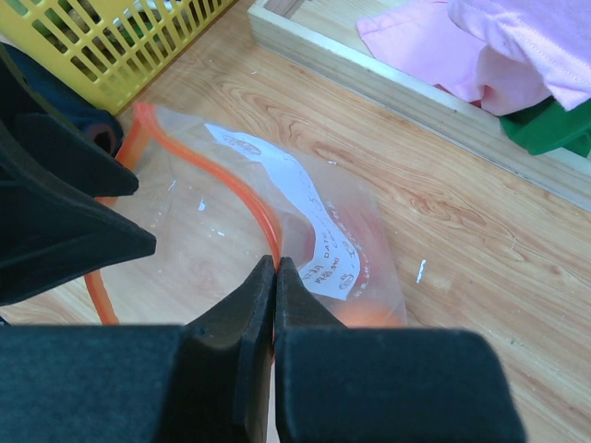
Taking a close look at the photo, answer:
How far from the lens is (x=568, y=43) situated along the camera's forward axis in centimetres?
18.6

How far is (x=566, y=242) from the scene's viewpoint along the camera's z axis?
373 mm

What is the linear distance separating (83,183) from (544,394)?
0.424 meters

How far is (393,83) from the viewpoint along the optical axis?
39.2cm

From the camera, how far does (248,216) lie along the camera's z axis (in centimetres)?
40.9

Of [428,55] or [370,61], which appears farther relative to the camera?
[428,55]

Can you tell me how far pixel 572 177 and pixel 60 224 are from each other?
432 mm

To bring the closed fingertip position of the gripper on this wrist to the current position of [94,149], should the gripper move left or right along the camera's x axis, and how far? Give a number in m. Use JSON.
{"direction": "left", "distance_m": 0.111}

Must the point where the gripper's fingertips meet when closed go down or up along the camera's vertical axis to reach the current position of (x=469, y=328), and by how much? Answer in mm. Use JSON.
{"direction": "down", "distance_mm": 89}

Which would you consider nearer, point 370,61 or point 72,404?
point 72,404

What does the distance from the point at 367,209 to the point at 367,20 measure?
26.0 cm

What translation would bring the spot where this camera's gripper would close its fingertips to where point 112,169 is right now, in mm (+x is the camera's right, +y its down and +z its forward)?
(-106, -51, 74)

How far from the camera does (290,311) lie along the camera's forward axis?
8.8 centimetres

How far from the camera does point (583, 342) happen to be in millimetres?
344

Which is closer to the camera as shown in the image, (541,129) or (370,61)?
(541,129)

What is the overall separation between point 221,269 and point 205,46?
309mm

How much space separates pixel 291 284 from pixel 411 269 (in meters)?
0.297

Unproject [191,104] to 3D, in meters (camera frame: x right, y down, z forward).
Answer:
(-0.130, -0.147, 0.461)

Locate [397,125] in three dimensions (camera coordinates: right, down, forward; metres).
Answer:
(0.125, -0.111, 0.429)

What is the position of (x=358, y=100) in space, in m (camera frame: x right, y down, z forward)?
(0.082, -0.147, 0.444)

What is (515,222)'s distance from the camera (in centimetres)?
38.3

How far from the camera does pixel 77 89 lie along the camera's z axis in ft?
1.272

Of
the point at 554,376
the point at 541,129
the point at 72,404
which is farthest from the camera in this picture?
the point at 554,376

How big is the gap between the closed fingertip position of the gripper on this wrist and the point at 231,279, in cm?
25.1

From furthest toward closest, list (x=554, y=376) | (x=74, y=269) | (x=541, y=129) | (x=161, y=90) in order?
(x=161, y=90) > (x=554, y=376) > (x=541, y=129) > (x=74, y=269)

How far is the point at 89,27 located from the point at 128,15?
46 millimetres

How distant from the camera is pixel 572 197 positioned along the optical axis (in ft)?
1.236
